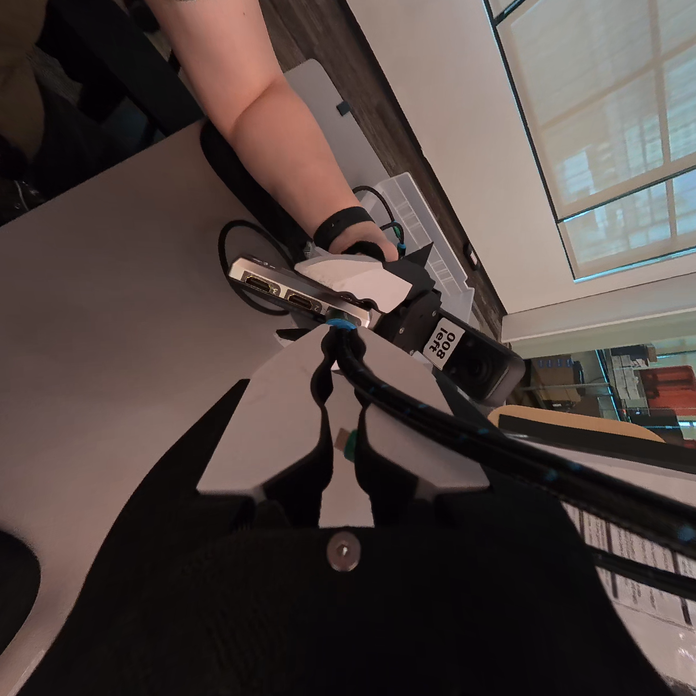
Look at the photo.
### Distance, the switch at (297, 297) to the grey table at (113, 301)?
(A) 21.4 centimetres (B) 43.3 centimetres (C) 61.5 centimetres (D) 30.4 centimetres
A

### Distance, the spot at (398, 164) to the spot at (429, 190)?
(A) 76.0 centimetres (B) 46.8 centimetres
B

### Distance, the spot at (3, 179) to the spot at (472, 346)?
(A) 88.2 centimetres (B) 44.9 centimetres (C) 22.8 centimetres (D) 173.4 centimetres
B

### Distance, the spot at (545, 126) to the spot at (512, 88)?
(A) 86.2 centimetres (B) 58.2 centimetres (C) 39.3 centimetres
C

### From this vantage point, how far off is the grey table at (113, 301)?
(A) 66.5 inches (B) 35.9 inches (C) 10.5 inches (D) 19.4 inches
C

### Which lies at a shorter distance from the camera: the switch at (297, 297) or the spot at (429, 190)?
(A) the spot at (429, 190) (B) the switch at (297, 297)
B

